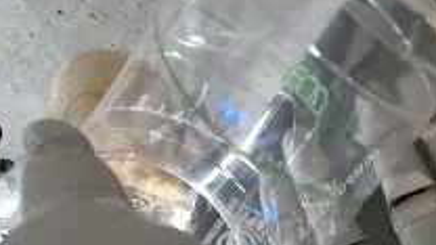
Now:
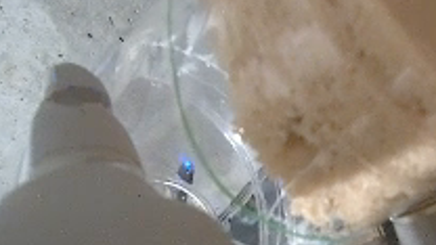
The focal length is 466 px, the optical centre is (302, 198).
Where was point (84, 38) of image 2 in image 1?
[55, 15]
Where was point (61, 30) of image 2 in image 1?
[31, 7]
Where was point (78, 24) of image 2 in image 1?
[48, 0]
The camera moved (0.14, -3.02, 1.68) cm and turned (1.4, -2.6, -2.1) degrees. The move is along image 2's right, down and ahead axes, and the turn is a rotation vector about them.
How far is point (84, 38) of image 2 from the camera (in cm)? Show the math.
Match in image 1: (55, 15)
Lens distortion: small, but non-square pixels can throw off triangulation
Depth by eye ≈ 91.2 cm
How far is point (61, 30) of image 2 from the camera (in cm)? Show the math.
Match in image 1: (31, 7)
Lens distortion: small, but non-square pixels can throw off triangulation
Depth by eye ≈ 88.8 cm
